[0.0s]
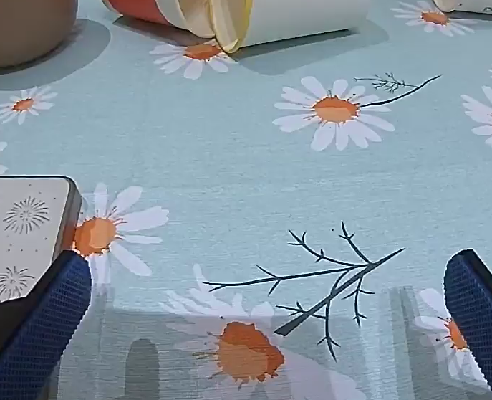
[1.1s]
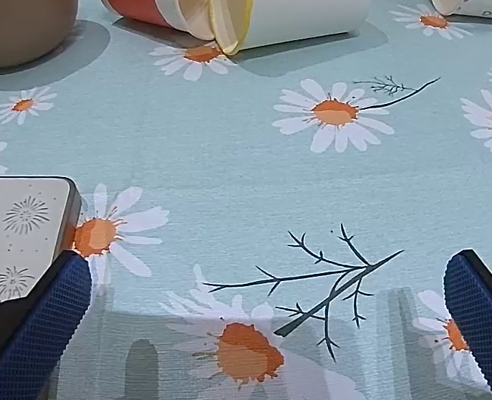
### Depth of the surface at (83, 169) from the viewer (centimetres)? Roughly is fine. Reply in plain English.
It's about 20 cm away.

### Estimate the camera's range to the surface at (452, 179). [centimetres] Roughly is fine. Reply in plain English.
It's roughly 18 cm from the lens.

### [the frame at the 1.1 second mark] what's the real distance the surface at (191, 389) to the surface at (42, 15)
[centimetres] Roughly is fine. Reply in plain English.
Approximately 23 cm.

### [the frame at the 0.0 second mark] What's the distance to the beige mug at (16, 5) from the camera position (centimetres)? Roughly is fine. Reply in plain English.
That's 22 cm.

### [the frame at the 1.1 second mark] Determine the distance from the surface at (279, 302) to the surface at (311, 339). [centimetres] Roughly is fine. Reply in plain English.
Estimated: 2 cm.

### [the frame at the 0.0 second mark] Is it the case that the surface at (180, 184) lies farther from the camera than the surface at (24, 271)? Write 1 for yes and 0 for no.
1

